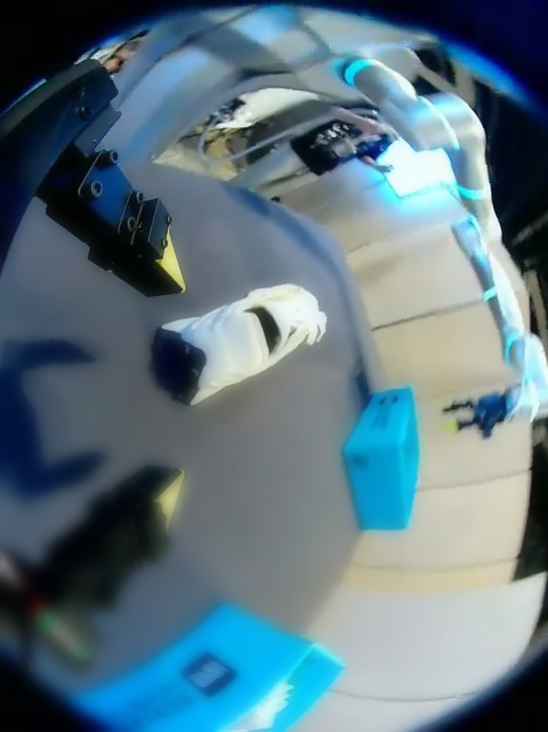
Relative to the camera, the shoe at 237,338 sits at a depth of 18cm.
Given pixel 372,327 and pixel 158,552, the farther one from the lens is pixel 372,327.
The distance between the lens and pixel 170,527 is 21cm.
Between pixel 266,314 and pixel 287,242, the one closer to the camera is pixel 266,314.
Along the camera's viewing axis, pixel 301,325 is 28cm out.
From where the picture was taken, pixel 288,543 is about 34cm away.
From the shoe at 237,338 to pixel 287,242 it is 44cm.
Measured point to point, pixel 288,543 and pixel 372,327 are 158cm apart.
